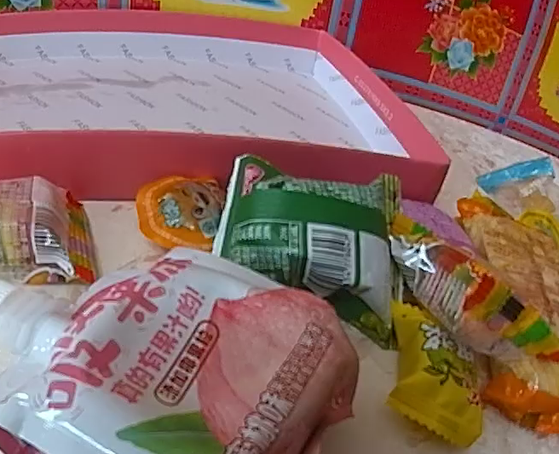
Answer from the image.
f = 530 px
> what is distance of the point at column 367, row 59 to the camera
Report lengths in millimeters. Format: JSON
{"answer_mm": 358}
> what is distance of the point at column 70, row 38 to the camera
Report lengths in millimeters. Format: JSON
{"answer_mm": 300}
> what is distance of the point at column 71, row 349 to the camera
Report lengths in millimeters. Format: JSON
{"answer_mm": 96}
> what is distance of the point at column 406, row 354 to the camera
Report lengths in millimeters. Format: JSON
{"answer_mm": 153}
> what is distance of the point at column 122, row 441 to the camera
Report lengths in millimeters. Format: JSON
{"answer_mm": 81}
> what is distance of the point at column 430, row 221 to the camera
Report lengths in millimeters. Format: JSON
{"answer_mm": 203}
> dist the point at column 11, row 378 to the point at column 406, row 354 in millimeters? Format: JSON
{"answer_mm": 112}
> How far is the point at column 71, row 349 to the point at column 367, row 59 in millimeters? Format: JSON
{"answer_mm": 319}
